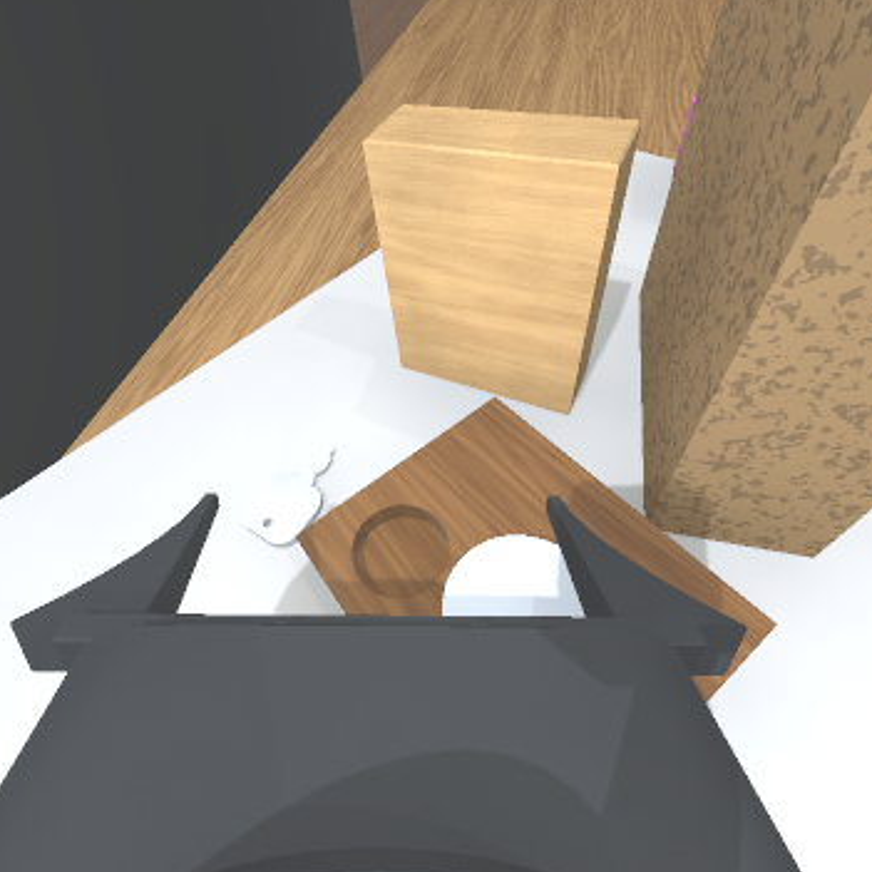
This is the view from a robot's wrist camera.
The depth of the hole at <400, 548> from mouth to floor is 9 mm.
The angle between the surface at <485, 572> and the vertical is 90°.
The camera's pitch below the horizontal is 54°.
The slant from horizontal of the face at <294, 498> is 0°.
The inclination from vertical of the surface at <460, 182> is 0°.
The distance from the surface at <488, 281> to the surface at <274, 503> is 117 mm.
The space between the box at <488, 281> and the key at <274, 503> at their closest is 55 mm.
